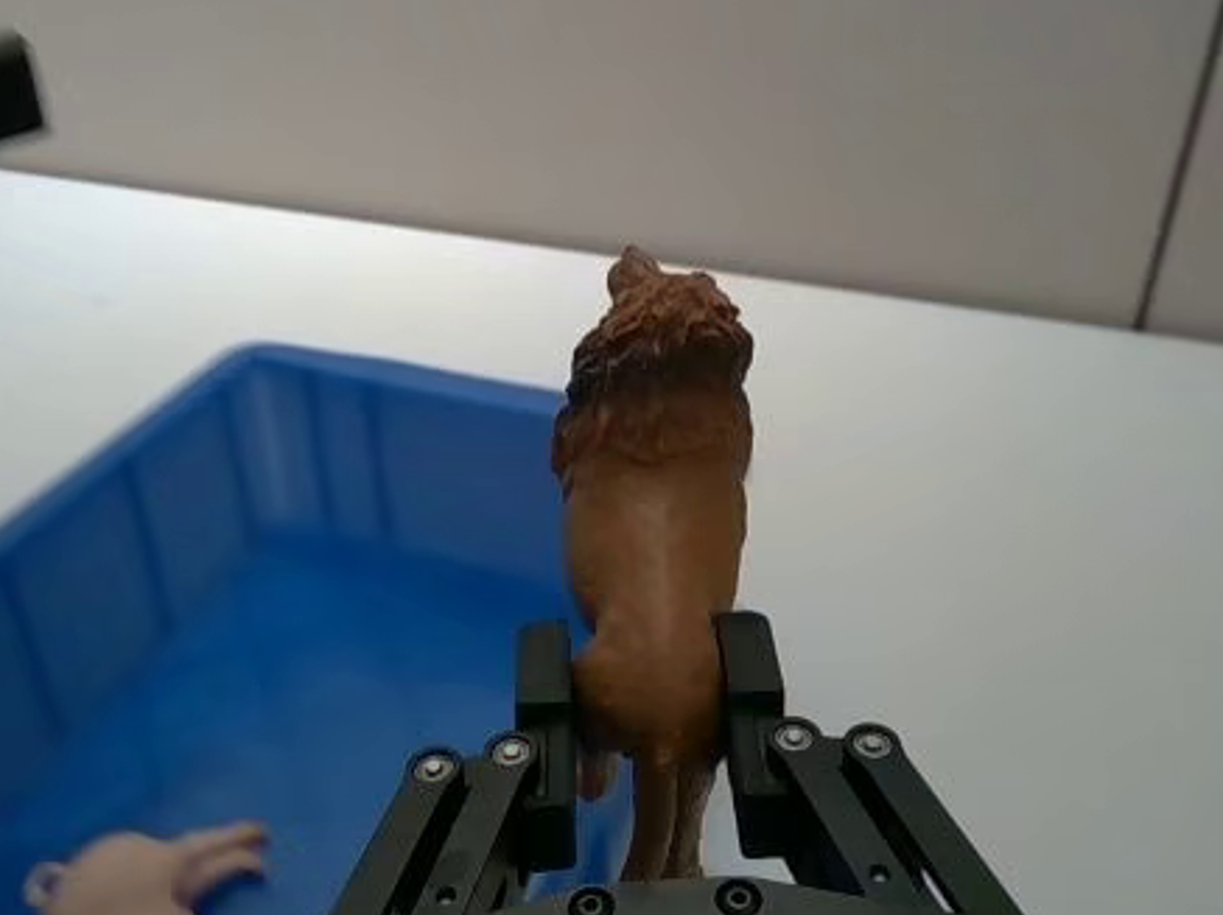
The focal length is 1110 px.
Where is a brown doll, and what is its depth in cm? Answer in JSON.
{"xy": [661, 496], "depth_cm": 16.6}
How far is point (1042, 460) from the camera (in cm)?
44.6
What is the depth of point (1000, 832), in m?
0.30
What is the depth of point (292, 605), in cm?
36.1
